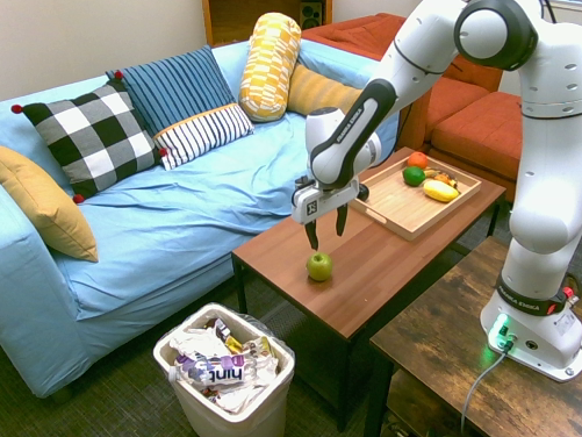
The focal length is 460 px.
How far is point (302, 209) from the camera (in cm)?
106.2
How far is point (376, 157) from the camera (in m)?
1.005
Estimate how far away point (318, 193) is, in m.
1.082
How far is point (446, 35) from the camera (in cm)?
76.1
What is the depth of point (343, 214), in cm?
118.3
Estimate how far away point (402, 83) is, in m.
0.820
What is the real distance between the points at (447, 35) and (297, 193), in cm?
47.1
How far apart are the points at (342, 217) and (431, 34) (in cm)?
54.5
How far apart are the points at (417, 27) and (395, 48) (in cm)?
5.7
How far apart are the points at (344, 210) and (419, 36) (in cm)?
51.9
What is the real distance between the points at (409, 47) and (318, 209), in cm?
44.9
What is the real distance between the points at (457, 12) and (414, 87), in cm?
14.1
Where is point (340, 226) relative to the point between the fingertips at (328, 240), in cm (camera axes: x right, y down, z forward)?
3.3, -3.6, 0.5
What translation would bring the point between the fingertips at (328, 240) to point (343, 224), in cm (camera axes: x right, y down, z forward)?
3.9, -3.9, 0.5
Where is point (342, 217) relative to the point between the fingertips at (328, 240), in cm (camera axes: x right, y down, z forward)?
3.6, -5.7, -0.8
